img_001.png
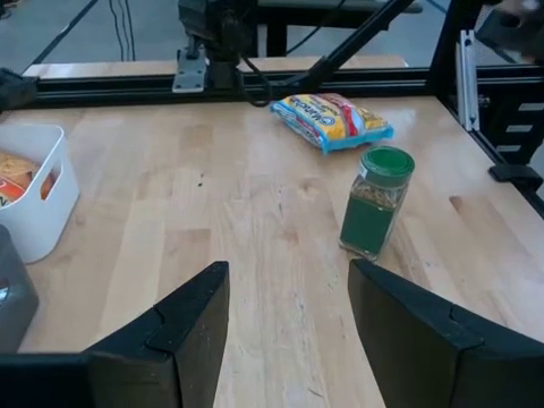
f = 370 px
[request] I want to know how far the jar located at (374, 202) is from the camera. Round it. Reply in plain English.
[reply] It's 13 in away.
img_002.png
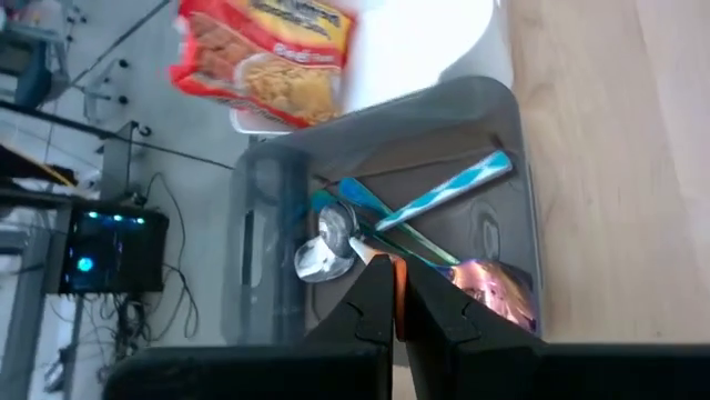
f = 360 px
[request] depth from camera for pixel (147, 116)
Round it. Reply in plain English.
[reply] That's 103 in.
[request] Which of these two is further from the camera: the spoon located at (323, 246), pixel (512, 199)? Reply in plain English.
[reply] The spoon located at (323, 246) is the farther one.
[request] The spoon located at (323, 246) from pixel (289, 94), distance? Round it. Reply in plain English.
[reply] That's roughly 5 in.
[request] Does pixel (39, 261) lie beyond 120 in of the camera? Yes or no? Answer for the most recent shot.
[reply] No.
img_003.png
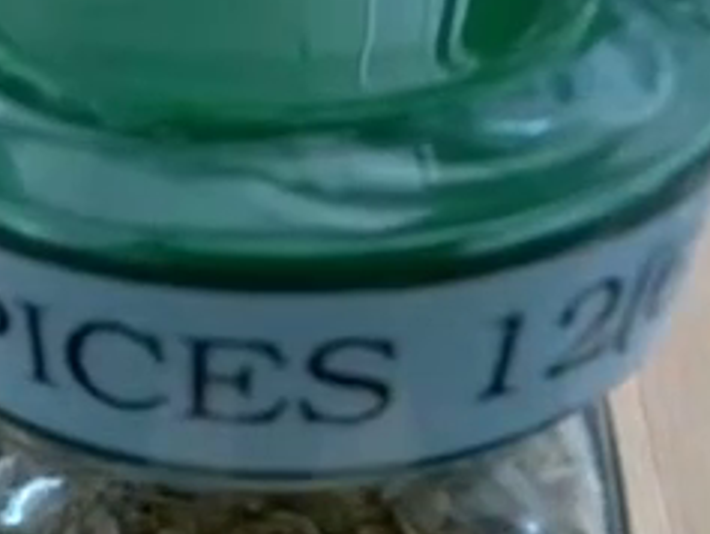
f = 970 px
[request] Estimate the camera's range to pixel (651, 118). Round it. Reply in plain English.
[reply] About 2 in from the camera.
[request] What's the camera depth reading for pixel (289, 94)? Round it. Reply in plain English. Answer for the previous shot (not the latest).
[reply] Approximately 10 in.
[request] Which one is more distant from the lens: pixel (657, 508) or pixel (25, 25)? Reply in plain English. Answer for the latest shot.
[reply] Pixel (657, 508) is further.
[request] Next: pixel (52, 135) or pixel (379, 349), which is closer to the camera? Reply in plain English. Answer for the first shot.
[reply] pixel (379, 349)
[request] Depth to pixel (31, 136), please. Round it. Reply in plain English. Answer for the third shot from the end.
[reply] Roughly 15 in from the viewpoint.
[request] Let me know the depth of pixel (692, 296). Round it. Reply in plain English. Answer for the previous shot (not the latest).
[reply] Close to 7 in.
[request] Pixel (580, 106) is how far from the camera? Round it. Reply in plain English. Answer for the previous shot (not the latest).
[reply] I'd estimate 8 in.
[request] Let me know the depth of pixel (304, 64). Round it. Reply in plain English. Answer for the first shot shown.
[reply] It's 28 in away.
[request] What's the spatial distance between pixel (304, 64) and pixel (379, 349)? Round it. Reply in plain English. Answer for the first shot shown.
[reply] About 27 in, straight-line.
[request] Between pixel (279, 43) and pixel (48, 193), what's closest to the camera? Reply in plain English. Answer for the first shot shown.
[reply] Pixel (48, 193), I think.
